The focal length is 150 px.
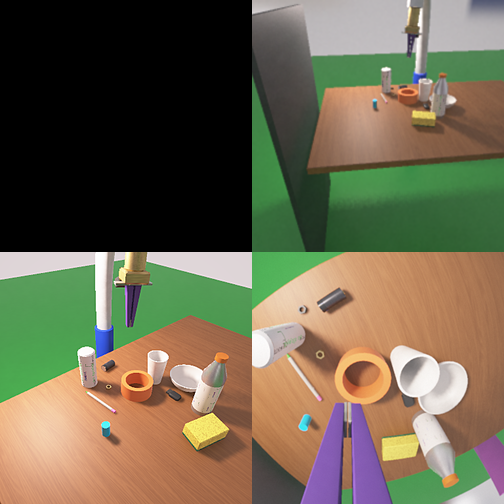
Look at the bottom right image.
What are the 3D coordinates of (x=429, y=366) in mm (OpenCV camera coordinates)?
(87, -19, 244)

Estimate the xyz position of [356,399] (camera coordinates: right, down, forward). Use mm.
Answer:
(-42, 43, 291)

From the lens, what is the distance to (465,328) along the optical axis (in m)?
0.307

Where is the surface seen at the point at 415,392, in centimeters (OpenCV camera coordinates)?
(6.1, 2.3, 24.2)

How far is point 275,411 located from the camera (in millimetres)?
338

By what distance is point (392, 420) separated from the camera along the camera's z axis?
0.385m

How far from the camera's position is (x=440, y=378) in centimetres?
34.5

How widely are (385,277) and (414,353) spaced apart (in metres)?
0.161

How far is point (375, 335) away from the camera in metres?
0.292

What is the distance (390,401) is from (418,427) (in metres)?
0.093

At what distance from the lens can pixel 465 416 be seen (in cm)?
41.8

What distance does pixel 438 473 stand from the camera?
0.241 metres

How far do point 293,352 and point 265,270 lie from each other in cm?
109.1

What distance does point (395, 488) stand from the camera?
2.047 metres

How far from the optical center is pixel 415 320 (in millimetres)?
289
